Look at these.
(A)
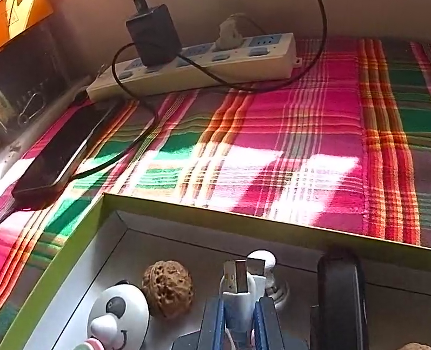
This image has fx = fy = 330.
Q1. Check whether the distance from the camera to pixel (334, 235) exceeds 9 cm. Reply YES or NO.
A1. YES

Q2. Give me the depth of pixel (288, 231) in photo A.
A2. ~14 cm

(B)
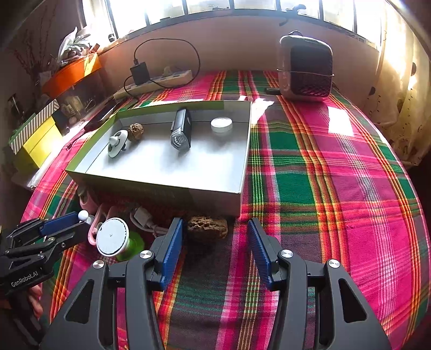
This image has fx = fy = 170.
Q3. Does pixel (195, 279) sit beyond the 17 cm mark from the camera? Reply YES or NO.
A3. NO

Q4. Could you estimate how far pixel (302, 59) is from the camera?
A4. ~20 cm

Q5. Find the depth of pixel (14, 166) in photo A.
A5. ~37 cm

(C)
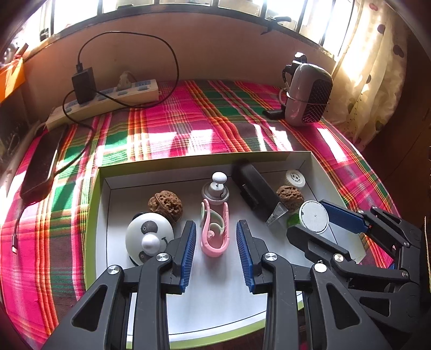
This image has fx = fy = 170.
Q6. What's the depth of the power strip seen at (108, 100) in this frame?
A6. ~23 cm

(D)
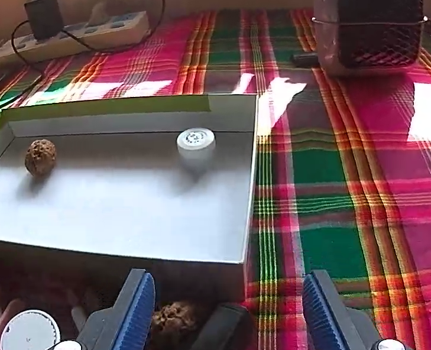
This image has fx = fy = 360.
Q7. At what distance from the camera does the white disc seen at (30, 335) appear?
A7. ~14 cm

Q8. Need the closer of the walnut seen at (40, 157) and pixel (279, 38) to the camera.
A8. the walnut seen at (40, 157)

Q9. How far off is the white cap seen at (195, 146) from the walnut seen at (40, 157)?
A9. ~12 cm

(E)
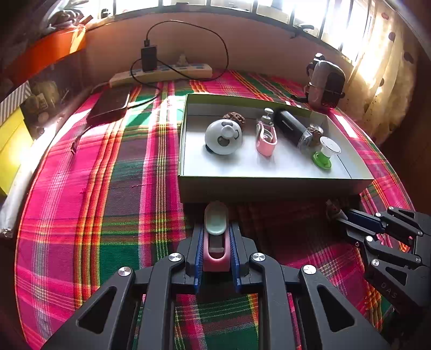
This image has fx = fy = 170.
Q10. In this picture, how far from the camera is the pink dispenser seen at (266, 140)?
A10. ~19 cm

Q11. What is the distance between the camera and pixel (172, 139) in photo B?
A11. ~19 cm

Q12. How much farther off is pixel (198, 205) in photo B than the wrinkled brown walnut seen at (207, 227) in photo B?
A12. ~2 cm

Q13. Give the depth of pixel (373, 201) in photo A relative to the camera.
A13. ~18 cm

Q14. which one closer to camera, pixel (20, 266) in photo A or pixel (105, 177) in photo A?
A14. pixel (20, 266) in photo A

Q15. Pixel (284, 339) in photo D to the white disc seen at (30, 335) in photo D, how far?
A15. ~12 cm

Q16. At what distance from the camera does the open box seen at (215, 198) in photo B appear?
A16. ~12 cm

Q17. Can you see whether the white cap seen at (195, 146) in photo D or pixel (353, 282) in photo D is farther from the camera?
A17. the white cap seen at (195, 146) in photo D

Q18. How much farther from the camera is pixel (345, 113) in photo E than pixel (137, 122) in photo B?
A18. 31 cm

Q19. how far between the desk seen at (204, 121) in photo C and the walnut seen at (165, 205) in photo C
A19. ~17 cm

